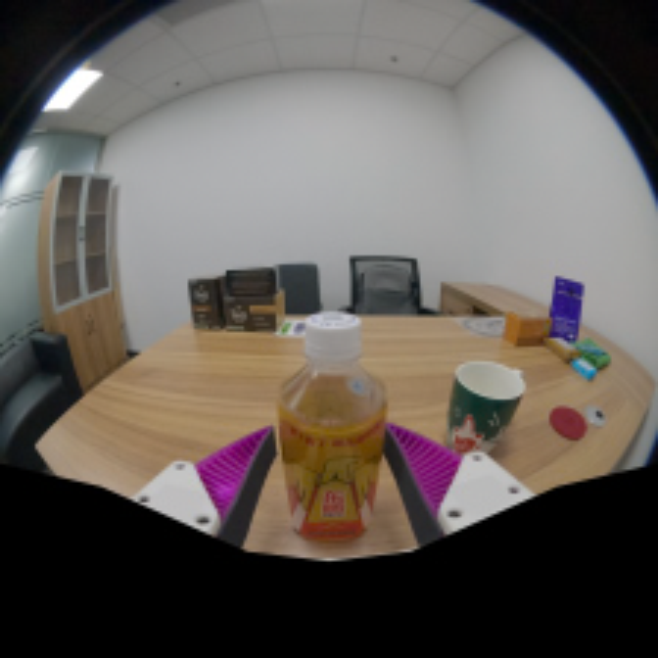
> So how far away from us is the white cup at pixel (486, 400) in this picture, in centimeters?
Its depth is about 20.5 centimeters.
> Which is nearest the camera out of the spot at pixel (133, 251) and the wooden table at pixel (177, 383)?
That's the wooden table at pixel (177, 383).
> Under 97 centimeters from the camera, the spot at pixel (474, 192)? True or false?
false
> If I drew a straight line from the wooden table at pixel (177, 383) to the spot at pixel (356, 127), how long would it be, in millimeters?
I get 1912 millimeters.
